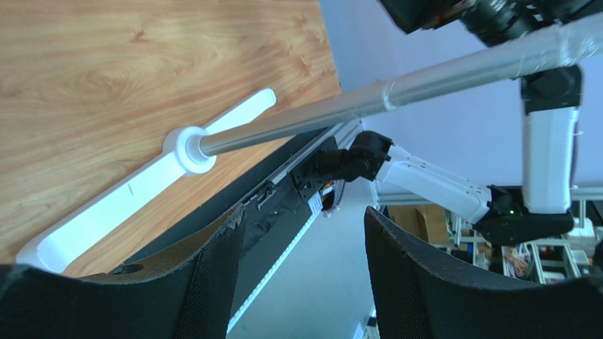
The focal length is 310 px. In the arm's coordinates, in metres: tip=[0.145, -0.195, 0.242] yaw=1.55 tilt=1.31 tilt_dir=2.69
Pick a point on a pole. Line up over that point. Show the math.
Pole: pixel (553, 47)
Where the gripper would land: (94, 217)
Offset right in the image ≈ 0.077 m
Offset up in the image ≈ 0.093 m
Image right, in the arm's axes = (cos(yaw), sin(yaw)) = (cos(1.55), sin(1.55)) = (0.021, 1.000)
Image up, in the arm's axes = (-sin(yaw), cos(yaw)) = (-1.000, 0.021)
Move = offset right × image right + offset up × image up = 0.077 × (0.021, 1.000) + 0.093 × (-1.000, 0.021) = (-0.091, 0.079) m
New position = tip + move = (0.145, -0.195) + (-0.091, 0.079) = (0.054, -0.116) m
Length of the move = √((-0.091)² + 0.079²) = 0.121 m
Already lined up (within 0.02 m)? 0.121 ≥ 0.02, so no
